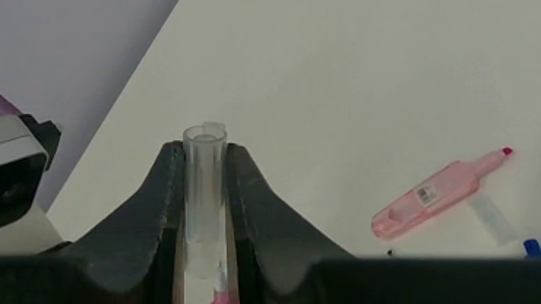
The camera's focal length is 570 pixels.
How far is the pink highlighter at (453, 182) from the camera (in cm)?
41.6
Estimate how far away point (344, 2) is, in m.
0.63
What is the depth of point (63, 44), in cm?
79.2
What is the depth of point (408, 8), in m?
0.57
